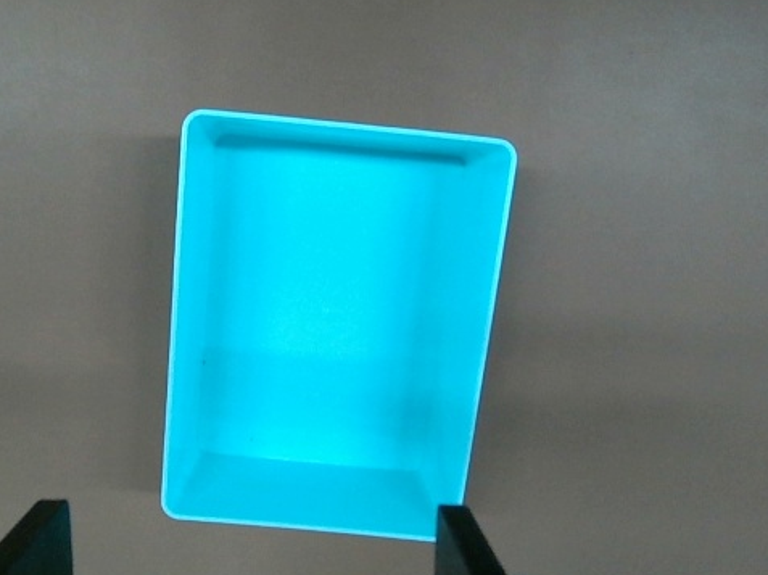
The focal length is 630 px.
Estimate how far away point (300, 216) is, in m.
0.549
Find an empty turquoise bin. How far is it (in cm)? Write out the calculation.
Location: (181, 321)
Endpoints: (172, 312), (488, 341)
Size in pixels = √((488 - 172)² + (341 - 312)²) = 317 px
Real size ≈ 24.0 cm
Distance = focal length × real size / size in pixels = 630 × 24.0 / 317 = 47.7 cm
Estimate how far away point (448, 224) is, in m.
0.543
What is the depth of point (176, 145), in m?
0.541
